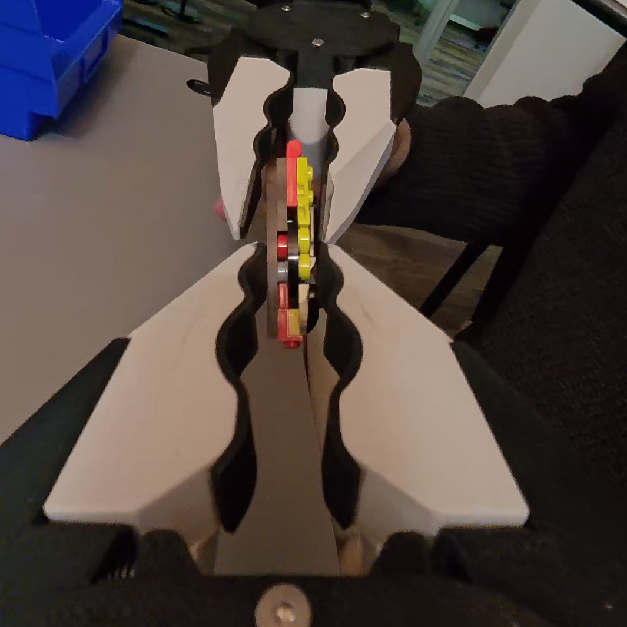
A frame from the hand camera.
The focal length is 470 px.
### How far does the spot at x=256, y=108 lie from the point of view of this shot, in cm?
18.5

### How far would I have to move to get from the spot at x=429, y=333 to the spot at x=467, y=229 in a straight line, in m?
0.280

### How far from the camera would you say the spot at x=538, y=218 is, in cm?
34.2

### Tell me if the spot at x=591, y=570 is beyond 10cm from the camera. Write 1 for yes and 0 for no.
0

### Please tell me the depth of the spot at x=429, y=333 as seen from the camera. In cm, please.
9.8

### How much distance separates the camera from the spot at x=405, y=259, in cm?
180.6

